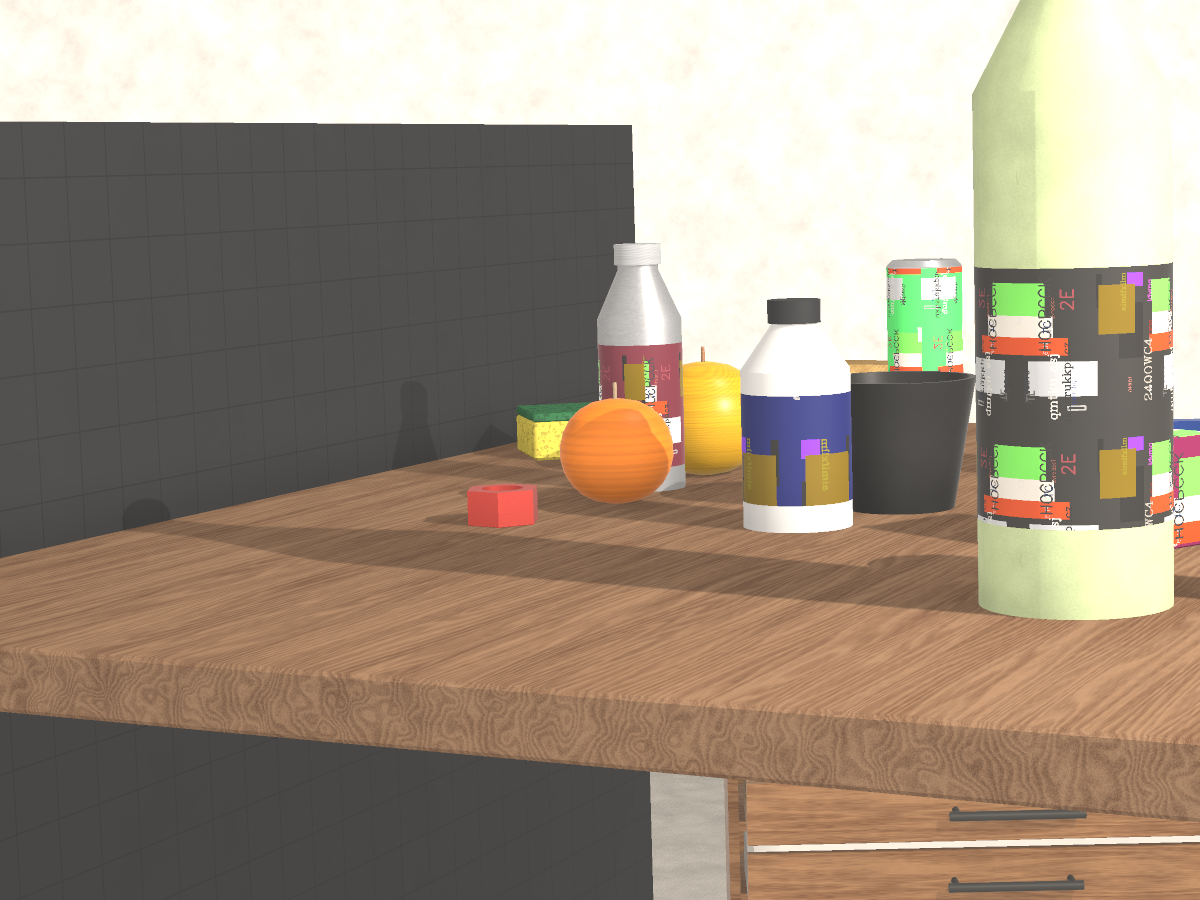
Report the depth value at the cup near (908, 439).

1.44 m.

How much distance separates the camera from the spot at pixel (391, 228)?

1.74 m.

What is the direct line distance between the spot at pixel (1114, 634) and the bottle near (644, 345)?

0.56 m.

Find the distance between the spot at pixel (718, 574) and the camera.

1.26 m.

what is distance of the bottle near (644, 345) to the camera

1.58 m.

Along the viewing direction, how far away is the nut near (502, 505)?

1.45 m.

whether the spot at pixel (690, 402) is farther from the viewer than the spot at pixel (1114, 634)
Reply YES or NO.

YES.

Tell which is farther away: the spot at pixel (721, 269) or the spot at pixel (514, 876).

The spot at pixel (721, 269).

